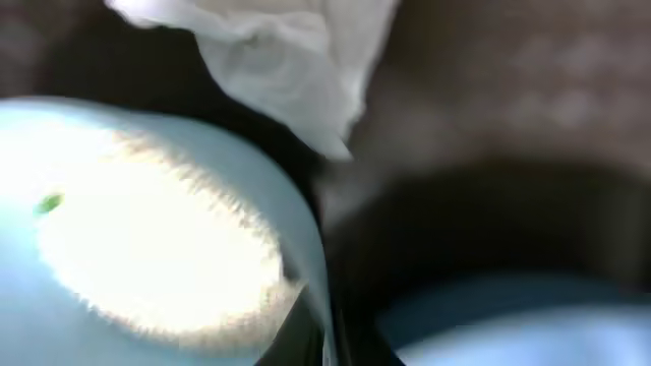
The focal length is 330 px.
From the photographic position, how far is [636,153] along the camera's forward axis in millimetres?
118

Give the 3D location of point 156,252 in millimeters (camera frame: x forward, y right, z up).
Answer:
(116, -60, -24)

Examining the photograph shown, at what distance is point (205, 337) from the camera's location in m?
0.12

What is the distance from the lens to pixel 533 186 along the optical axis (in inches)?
4.82

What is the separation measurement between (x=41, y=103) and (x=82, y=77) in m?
0.02

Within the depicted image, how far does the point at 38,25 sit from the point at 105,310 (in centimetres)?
10.0

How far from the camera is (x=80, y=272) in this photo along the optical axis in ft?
0.39

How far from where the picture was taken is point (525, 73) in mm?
109

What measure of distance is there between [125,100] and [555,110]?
14.8 centimetres

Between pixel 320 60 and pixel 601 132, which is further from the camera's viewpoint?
pixel 601 132

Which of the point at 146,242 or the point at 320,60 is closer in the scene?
the point at 320,60

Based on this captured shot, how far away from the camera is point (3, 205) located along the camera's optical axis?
109mm

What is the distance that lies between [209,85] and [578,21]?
4.76 inches

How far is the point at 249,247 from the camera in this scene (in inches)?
4.46

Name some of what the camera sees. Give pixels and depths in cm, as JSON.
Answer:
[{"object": "white tissue", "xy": [285, 51], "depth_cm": 8.9}, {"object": "bowl", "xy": [141, 245], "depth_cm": 11.5}]

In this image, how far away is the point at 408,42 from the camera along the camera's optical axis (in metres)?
0.11

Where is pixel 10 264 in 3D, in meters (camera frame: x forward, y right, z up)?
(0.112, -0.109, -0.028)
